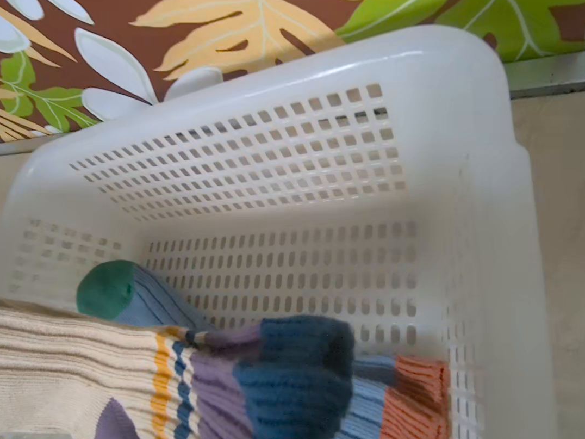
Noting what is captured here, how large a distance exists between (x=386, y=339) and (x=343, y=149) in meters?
0.112

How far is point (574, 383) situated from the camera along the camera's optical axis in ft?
0.607

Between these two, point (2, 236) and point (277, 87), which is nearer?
point (277, 87)

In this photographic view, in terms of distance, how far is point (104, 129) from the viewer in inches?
10.16

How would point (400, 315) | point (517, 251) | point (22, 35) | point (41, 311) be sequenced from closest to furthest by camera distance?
1. point (517, 251)
2. point (41, 311)
3. point (400, 315)
4. point (22, 35)

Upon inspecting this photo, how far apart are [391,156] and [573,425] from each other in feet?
0.519

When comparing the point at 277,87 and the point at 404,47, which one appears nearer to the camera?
the point at 404,47

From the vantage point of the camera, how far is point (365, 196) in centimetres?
25.0

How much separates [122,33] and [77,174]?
0.413 ft

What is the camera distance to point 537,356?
0.109 m

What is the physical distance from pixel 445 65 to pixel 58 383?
0.238 metres

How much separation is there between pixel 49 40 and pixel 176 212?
0.210 metres

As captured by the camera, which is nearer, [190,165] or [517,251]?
[517,251]

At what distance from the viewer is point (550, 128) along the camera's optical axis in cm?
23.2

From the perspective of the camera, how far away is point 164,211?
321 millimetres

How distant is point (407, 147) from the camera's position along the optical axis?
8.24 inches

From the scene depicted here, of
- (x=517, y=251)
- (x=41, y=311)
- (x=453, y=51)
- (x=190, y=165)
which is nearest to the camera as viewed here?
(x=517, y=251)

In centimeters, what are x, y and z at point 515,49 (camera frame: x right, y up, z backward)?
(15.5, 10.9, -27.0)

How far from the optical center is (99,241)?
333 millimetres

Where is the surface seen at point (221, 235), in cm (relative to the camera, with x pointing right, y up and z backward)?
(-6.1, -1.4, -31.2)

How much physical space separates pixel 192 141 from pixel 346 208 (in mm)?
112

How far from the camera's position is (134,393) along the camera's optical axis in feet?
0.539

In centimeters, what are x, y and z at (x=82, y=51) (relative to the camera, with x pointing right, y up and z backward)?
(-20.8, 15.2, -36.7)
